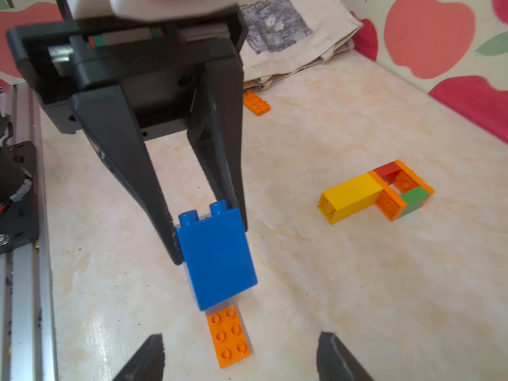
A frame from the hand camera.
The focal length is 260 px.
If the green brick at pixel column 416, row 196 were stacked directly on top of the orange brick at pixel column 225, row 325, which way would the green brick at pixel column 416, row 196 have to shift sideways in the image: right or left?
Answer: left
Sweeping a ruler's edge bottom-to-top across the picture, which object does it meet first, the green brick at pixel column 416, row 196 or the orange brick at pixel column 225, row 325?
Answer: the orange brick
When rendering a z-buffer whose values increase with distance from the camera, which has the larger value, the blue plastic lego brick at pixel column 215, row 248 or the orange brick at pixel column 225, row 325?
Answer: the orange brick
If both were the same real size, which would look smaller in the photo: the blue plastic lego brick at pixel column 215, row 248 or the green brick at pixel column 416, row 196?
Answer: the green brick
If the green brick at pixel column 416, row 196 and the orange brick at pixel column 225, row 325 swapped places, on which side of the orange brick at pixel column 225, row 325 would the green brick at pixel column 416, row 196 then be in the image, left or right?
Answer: left
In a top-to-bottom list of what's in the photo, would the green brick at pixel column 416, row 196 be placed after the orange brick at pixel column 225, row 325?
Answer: no
